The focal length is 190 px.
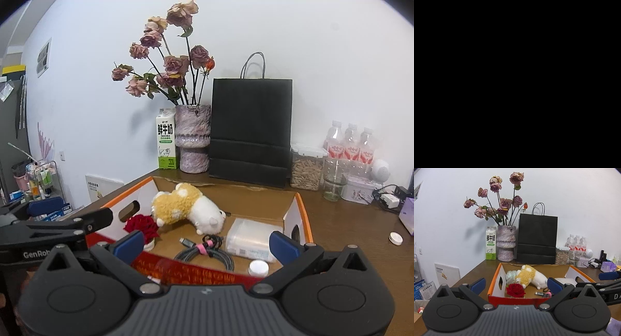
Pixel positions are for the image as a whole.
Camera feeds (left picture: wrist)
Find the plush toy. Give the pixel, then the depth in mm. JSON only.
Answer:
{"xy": [188, 207], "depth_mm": 357}

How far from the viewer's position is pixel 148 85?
1.874 feet

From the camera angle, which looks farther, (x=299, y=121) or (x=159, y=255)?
(x=299, y=121)

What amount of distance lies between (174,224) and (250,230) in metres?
0.161

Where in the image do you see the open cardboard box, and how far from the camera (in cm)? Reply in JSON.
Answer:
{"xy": [301, 207], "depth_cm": 30.4}

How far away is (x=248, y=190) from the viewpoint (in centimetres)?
39.0

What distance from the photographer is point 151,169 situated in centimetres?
91.7

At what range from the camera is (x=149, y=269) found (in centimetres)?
22.5

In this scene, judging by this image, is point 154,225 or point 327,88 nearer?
point 154,225

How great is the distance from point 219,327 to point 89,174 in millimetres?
1406

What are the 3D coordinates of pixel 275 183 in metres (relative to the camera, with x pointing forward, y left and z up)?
(0.571, -0.210, 0.012)

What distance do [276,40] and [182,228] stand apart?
0.664m

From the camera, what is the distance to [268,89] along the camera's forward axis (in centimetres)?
48.7

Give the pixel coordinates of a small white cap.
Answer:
(396,237)

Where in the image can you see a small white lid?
(258, 267)

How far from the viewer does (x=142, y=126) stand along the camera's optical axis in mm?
849

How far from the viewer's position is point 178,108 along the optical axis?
0.613 m

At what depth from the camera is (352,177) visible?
18.72 inches

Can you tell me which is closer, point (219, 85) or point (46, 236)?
point (46, 236)

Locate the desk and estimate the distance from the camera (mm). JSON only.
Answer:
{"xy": [362, 232], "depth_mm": 324}

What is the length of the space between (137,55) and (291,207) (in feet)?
2.119

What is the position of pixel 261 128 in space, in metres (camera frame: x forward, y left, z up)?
(0.539, -0.159, 0.174)
